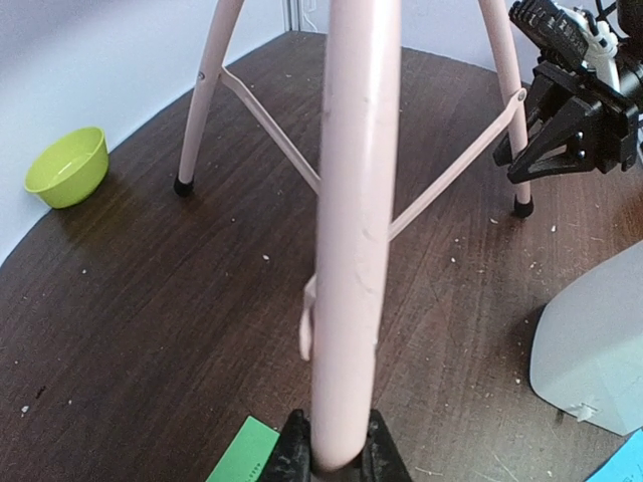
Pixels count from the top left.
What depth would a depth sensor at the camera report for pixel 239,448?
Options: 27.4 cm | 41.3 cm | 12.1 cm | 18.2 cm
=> 18.2 cm
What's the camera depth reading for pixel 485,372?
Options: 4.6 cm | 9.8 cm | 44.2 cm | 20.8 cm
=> 20.8 cm
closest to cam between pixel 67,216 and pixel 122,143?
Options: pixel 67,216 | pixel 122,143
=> pixel 67,216
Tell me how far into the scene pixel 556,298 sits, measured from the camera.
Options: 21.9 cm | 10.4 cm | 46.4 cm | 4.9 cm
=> 21.9 cm
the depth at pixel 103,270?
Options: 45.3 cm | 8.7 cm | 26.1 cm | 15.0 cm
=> 26.1 cm
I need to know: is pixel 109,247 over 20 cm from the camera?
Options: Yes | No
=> Yes
